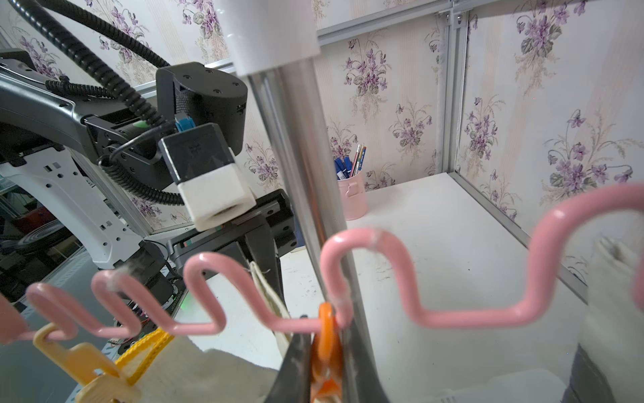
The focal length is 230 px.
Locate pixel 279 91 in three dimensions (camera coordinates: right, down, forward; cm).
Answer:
(-1.4, -3.1, 6.9)

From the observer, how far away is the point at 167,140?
0.115 metres

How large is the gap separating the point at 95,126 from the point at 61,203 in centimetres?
26.1

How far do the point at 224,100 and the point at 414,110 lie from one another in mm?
587

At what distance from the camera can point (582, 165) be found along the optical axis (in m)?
0.344

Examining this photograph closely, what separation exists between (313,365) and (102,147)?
27.0 centimetres

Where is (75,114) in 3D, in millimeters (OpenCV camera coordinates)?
(-236, -76, 214)

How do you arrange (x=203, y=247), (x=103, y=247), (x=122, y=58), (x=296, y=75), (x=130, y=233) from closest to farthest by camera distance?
(x=296, y=75) < (x=203, y=247) < (x=103, y=247) < (x=130, y=233) < (x=122, y=58)

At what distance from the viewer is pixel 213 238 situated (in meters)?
0.178

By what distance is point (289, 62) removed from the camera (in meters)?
0.064

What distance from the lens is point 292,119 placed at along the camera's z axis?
2.93 inches

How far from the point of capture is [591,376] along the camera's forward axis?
13.5cm

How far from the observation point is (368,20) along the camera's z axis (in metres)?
0.505

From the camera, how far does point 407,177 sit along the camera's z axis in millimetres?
739

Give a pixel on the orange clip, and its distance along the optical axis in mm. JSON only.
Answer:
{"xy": [326, 335], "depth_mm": 75}

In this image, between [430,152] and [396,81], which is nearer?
[396,81]

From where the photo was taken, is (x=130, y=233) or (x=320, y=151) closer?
(x=320, y=151)

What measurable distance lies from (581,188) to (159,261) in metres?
0.769
